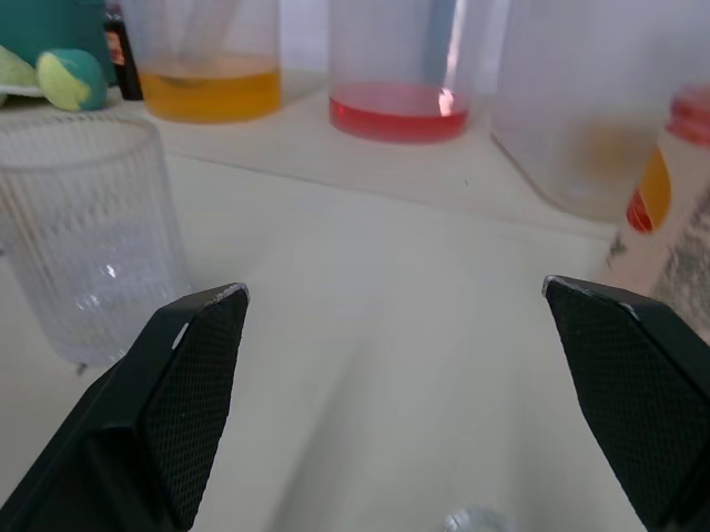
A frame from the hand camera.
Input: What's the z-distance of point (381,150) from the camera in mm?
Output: 427
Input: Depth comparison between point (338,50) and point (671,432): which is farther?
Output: point (338,50)
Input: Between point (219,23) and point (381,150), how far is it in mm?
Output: 208
